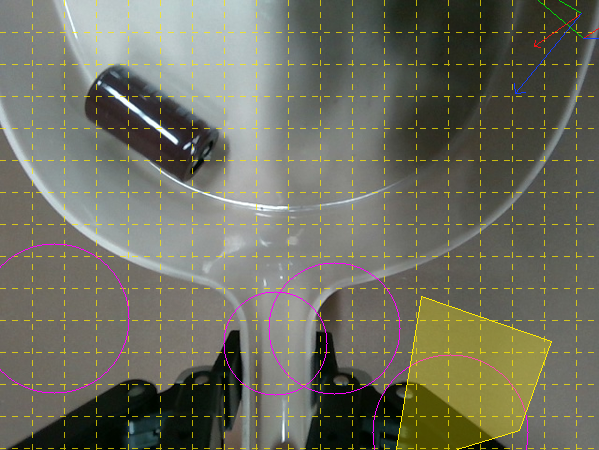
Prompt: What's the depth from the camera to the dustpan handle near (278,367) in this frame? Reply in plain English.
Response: Depth: 5 inches.

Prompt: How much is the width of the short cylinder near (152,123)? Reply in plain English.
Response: Around 1 inch across.

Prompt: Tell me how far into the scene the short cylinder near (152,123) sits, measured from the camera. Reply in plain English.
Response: I'd estimate 6 inches.

